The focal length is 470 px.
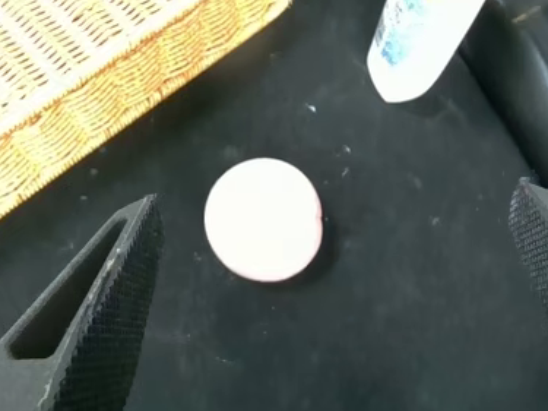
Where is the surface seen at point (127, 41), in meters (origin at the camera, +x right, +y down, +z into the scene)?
(-0.076, -0.086, 0.254)

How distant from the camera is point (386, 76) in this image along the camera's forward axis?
0.311 metres

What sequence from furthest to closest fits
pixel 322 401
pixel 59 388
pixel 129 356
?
pixel 322 401 > pixel 129 356 > pixel 59 388

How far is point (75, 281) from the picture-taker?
0.299ft

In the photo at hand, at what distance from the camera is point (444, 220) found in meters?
0.296

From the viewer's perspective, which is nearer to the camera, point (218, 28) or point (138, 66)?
point (138, 66)

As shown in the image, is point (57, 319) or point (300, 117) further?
point (300, 117)

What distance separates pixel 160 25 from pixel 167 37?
0.018m

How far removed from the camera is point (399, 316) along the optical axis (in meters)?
0.274

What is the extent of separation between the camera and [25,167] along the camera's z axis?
0.893 ft

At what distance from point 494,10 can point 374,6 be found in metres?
0.086

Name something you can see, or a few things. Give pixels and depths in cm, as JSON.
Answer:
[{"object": "ball", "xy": [263, 218], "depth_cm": 25.6}]

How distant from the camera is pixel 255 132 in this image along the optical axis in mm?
313

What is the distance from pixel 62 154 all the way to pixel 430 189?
22.9 cm

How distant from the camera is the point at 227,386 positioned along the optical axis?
26.1cm

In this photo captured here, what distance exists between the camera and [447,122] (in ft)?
1.048

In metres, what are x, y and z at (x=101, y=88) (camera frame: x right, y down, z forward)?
(-0.095, -0.065, 0.268)

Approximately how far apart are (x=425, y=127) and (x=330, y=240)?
0.343 feet
